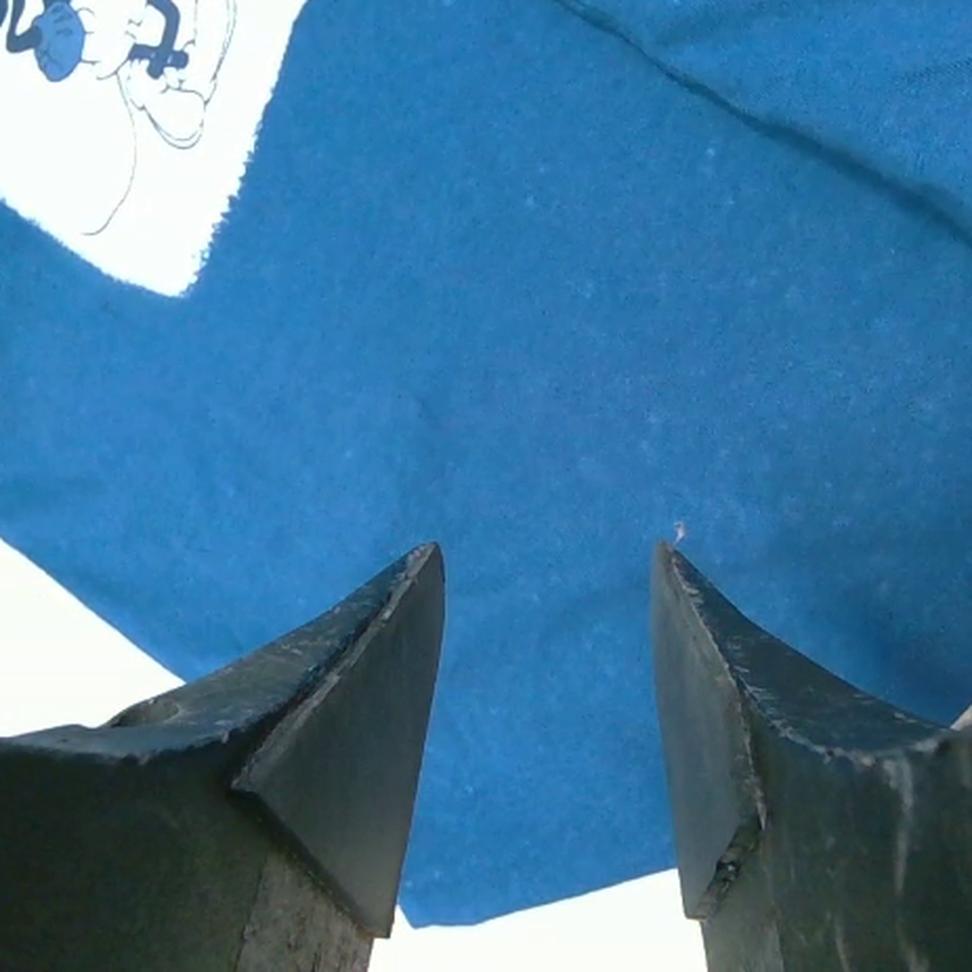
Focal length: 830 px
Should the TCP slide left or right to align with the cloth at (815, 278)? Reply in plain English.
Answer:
Relative to the gripper, the cloth at (815, 278) is on the right.
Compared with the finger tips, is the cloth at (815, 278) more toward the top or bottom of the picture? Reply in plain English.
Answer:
The cloth at (815, 278) is nearer the top of the picture than the finger tips.
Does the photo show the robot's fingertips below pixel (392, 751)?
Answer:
No.
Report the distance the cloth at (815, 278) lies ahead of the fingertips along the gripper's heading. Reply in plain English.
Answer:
Measured along the approach axis, the fingertips are short of the cloth at (815, 278) by 9.0 cm.
